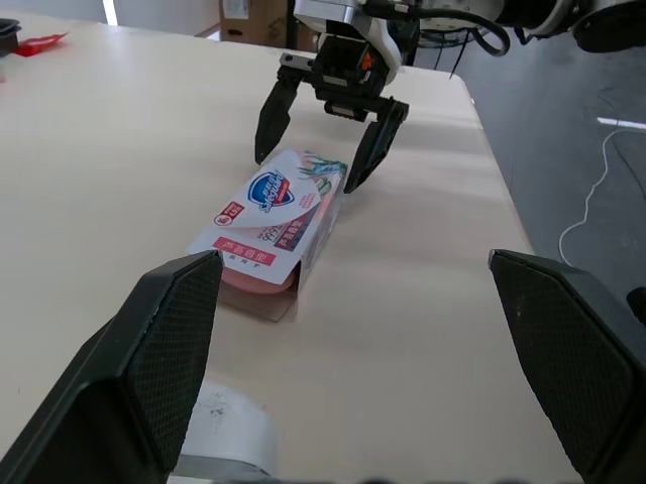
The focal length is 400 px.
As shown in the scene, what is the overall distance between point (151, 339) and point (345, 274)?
18.2 cm

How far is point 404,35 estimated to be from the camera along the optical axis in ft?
0.929

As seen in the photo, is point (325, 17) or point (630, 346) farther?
point (325, 17)

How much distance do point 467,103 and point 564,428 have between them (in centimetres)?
50.0

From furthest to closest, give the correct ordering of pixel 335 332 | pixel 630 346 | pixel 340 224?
1. pixel 340 224
2. pixel 335 332
3. pixel 630 346

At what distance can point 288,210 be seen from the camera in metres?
0.244

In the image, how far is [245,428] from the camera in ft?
0.437

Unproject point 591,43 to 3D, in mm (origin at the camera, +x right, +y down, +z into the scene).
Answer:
(214, -158, 316)

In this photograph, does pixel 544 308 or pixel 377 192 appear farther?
pixel 377 192

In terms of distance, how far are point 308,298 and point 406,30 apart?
0.658ft

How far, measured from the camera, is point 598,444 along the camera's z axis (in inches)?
2.52

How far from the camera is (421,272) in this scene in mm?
245

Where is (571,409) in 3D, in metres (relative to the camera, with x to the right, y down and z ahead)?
(0.044, 0.030, 0.070)

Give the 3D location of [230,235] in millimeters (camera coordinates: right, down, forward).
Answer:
(-53, -3, 224)

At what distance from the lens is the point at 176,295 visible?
0.071 meters

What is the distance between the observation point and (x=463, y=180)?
0.343 meters

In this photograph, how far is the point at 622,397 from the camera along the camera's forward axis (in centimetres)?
5.9

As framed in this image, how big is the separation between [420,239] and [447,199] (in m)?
0.063

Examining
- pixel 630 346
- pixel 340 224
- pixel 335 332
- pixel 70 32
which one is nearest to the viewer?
pixel 630 346

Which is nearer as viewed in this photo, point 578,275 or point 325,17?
point 578,275

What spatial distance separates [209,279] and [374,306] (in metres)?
0.143

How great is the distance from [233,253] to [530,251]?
0.657ft

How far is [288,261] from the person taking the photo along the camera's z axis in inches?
8.34
